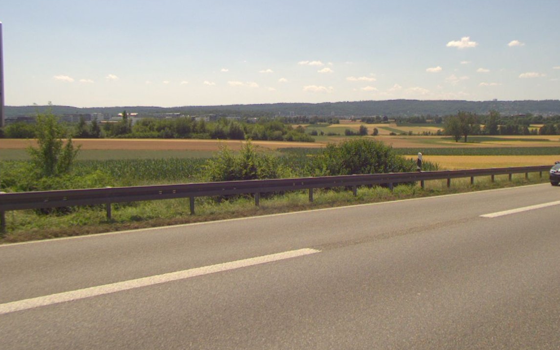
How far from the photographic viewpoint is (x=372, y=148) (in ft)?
69.5

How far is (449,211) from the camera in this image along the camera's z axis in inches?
473

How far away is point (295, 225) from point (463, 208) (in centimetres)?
529

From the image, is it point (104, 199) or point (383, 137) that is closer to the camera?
point (104, 199)

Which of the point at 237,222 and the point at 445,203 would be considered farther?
the point at 445,203

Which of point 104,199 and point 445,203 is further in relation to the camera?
point 445,203

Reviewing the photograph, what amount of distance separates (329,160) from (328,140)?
47.1 inches

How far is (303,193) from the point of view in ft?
51.5

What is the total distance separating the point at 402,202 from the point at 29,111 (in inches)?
425

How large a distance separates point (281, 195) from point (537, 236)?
8.21m

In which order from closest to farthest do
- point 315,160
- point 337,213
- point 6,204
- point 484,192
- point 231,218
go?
1. point 6,204
2. point 231,218
3. point 337,213
4. point 484,192
5. point 315,160

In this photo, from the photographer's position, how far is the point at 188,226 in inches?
371

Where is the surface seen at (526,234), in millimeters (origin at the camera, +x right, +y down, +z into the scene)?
(4341, 995, 8750)

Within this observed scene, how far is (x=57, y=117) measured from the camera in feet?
43.7

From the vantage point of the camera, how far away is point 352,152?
20.7 m

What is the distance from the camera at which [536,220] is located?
10356mm

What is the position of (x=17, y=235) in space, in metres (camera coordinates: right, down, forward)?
(-4.37, 0.97, 7.99)

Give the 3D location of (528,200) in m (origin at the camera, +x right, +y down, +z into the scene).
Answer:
(7.21, 0.69, 14.43)

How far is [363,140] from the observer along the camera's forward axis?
21465mm

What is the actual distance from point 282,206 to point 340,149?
9408mm

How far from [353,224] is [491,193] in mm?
9416

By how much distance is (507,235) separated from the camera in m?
8.76

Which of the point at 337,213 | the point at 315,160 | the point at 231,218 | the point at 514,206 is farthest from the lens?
the point at 315,160
